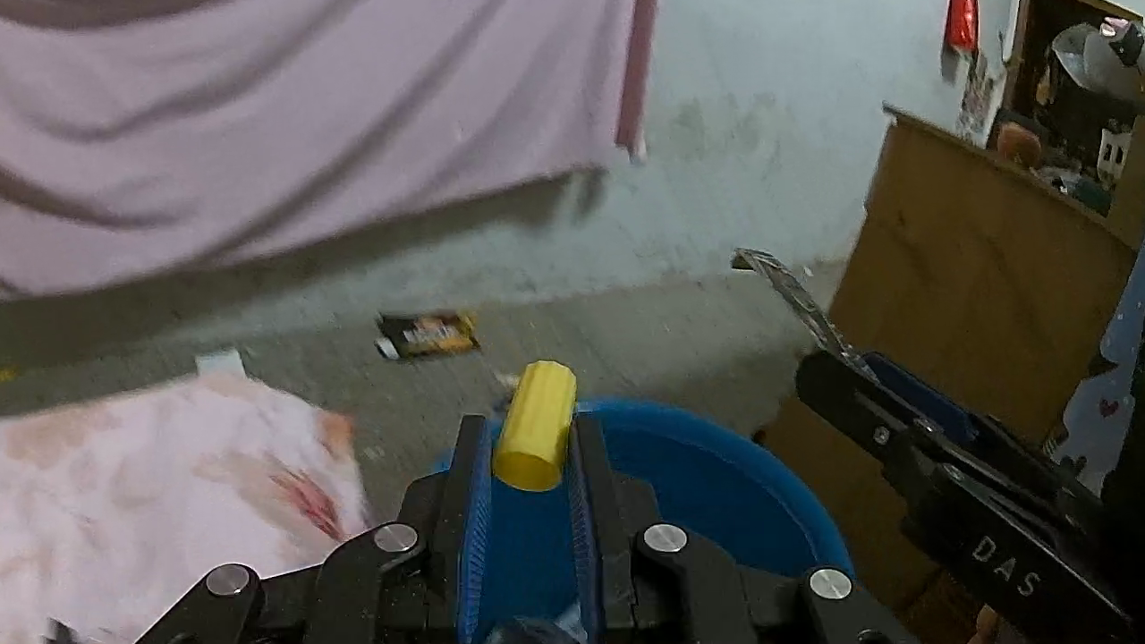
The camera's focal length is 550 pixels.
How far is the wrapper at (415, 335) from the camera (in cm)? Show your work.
Real size ≈ 21.9 cm
Opposite edges: (376, 338), (474, 332)
Size in pixels = √((474 - 376)² + (338 - 332)²) = 98 px
Depth = focal length × real size / size in pixels = 550 × 21.9 / 98 = 122.9 cm
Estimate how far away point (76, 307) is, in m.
0.833
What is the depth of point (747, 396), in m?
1.189
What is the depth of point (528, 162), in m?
1.085
